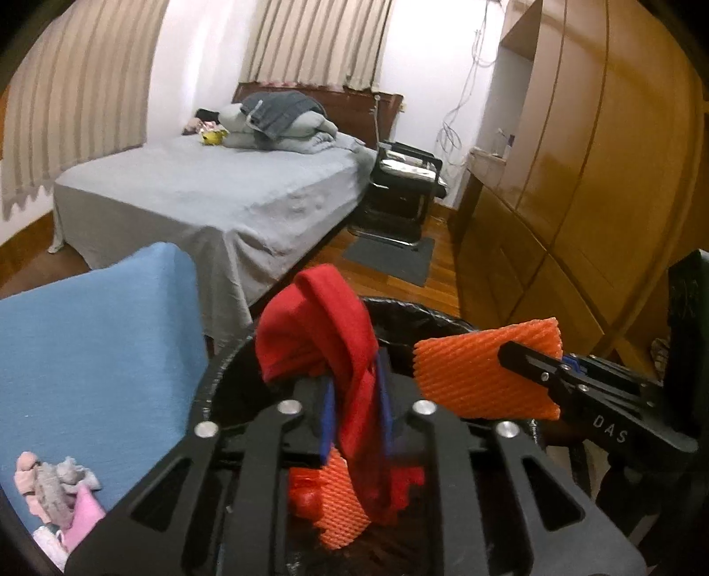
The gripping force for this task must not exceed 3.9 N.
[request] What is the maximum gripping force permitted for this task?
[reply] The maximum permitted gripping force is 3.9 N.
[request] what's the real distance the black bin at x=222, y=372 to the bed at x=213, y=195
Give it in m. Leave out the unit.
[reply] 0.666
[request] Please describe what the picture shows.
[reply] The picture shows a bedroom with a grey-covered bed, wooden cabinets and a blue surface bearing small crumpled items, while two black grippers hold a red cloth and an orange cloth by a black-lined bin.
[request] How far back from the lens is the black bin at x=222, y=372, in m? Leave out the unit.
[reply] 0.210
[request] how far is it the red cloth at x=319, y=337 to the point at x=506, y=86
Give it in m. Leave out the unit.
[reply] 2.622
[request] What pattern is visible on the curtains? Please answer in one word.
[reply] Striped
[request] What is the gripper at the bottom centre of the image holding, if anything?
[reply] The gripper is holding a red cloth.
